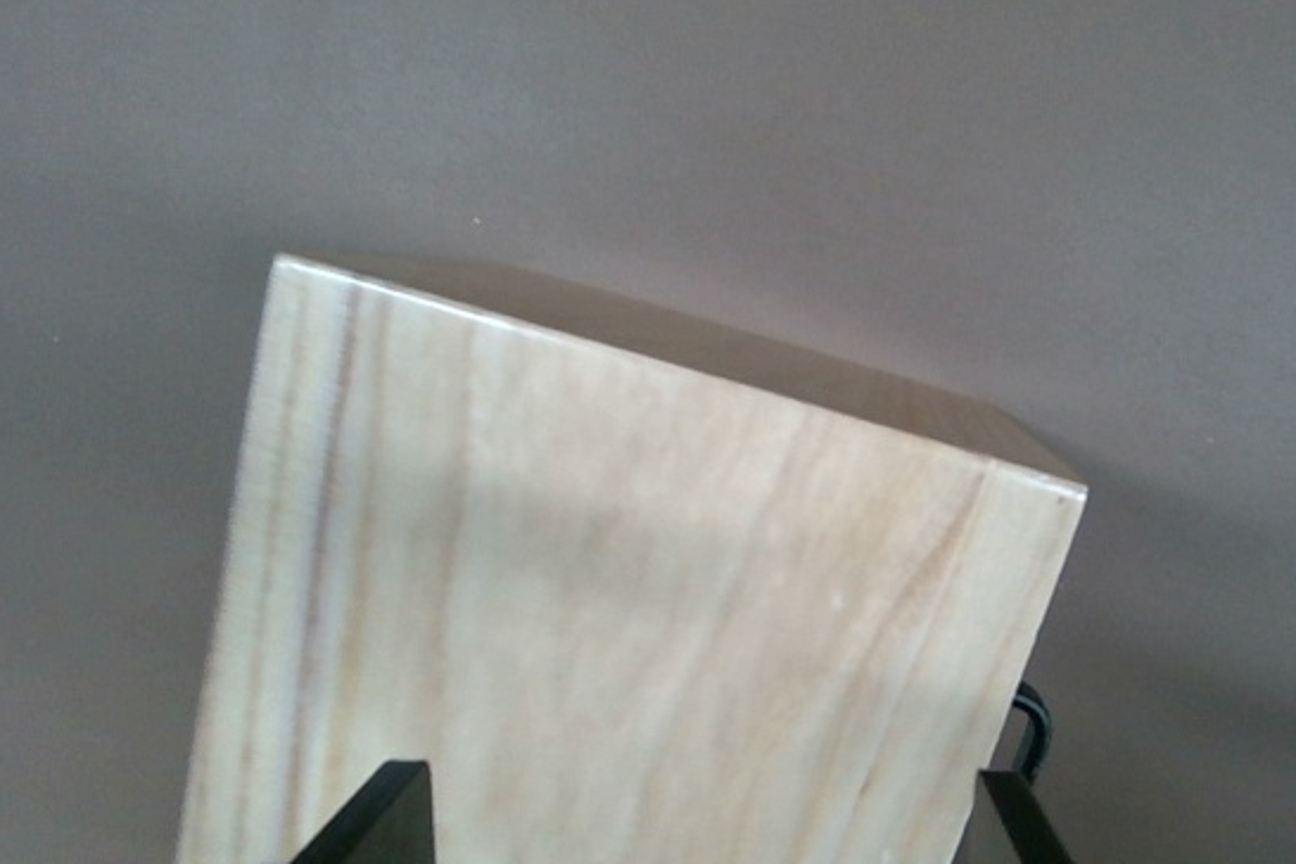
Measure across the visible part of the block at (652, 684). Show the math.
True size ≈ 25.7 cm
Edge pixels: (220, 615), (993, 739)
Size in pixels = √((993 − 220)² + (739 − 615)²) = 783 px
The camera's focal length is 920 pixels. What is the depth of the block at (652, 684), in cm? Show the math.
Distance from the camera = focal length × true size ÷ size in pixels = 920 × 25.7 ÷ 783 = 30.2 cm
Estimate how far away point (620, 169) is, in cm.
47.1
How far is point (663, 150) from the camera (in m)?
0.467
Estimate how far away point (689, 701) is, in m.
0.295
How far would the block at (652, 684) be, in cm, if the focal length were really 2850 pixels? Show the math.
Distance from the camera = focal length × true size ÷ size in pixels = 2850 × 25.7 ÷ 783 = 93.5 cm
